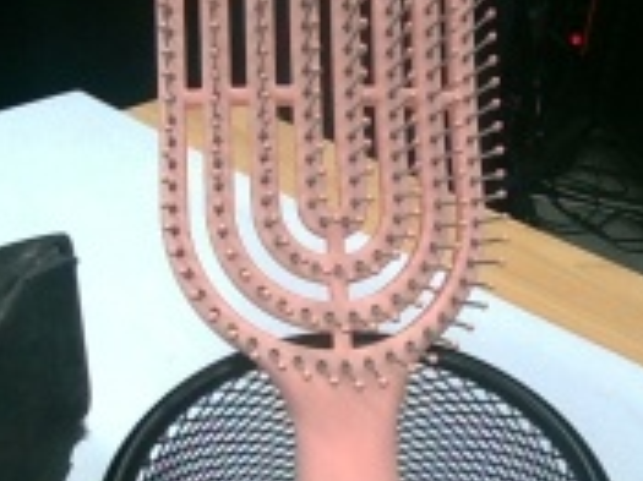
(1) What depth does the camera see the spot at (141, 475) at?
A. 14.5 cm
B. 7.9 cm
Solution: A
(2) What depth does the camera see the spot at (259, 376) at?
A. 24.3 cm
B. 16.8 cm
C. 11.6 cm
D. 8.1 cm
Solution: B
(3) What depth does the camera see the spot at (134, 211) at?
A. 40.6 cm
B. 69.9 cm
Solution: A
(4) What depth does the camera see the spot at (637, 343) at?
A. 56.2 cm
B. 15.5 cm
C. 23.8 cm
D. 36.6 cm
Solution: D
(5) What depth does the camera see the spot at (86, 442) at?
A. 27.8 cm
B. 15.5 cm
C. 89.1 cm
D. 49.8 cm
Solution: A
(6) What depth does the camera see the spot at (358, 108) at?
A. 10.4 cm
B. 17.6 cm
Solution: B
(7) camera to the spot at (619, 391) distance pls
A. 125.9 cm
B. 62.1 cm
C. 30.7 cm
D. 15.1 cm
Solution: C
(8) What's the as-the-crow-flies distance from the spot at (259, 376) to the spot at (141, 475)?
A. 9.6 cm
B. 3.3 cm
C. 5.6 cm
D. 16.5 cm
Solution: B
